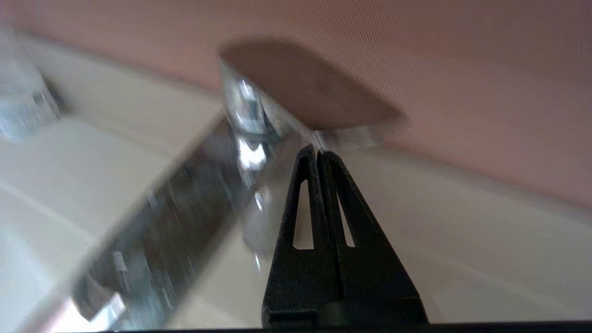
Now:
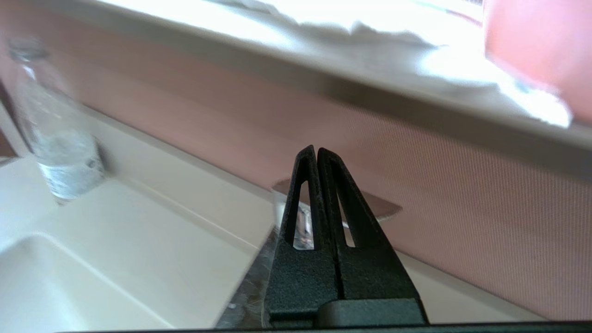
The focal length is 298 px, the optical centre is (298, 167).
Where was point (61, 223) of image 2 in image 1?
[12, 166]
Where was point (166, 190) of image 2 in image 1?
[128, 123]
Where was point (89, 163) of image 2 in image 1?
[37, 99]
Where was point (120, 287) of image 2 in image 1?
[76, 226]
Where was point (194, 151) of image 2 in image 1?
[147, 65]
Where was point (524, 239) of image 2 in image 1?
[562, 89]
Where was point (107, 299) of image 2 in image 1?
[69, 243]
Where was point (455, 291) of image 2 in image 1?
[466, 185]
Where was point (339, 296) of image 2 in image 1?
on the gripper
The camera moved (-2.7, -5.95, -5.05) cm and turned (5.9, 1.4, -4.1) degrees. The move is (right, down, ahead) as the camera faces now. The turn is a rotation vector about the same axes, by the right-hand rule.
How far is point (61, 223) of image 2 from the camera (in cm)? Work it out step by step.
Match in image 1: (12, 166)
Lens distortion: small
Corrected for the turn = (12, 166) rotated by (-5.9, -1.4, 4.1) degrees = (-3, 176)
Shift in x = -3 − 61 = -64 px
Pixels from centre = -3 − 298 = -301 px
Depth = (focal length × move right − pixels from centre × move ahead) / shift = (298 × (-2.7) − (-301) × (-5.05)) / (-64) = (-804.6 − 1520.05) / (-64) = -2324.65 / (-64) = 36.3 cm
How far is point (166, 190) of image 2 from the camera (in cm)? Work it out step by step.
Match in image 1: (128, 123)
Lens distortion: small
Corrected for the turn = (128, 123) rotated by (-5.9, -1.4, 4.1) degrees = (123, 141)
Shift in y = 141 − 190 = -49 px
Pixels from centre = 141 − 167 = -26 px
Depth = (focal length × move down − pixels from centre × move ahead) / shift = (298 × (-5.95) − (-26) × (-5.05)) / (-49) = (-1773.1 − 131.3) / (-49) = -1904.4 / (-49) = 38.9 cm
